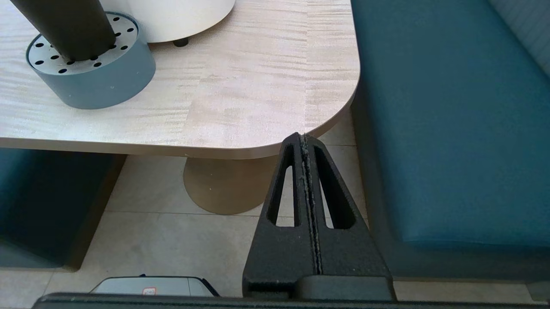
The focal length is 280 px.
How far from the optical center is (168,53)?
37.4cm

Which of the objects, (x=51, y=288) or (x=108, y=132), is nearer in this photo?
(x=108, y=132)

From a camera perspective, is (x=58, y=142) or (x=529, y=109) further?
(x=529, y=109)

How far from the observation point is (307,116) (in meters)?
0.300

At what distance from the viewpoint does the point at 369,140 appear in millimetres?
758

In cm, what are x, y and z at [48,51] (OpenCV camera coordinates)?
(-24.9, -11.4, 30.1)

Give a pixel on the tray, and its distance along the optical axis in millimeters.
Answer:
(92,81), 287 millimeters

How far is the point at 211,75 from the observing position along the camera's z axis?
344 millimetres

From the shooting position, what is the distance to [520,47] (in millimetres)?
818

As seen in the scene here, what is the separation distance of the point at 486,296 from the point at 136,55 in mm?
1085

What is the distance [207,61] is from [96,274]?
2.907 ft

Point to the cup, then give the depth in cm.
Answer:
(64, 25), 26.0 cm

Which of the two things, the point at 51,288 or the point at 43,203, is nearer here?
the point at 43,203

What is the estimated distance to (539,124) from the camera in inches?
25.60

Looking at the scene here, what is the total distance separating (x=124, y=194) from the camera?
104.3 cm

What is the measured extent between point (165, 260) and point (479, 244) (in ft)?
2.828

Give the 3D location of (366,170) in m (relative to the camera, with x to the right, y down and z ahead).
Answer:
(0.271, 0.044, 0.807)

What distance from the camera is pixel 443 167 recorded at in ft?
1.962

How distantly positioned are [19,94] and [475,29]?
1139mm
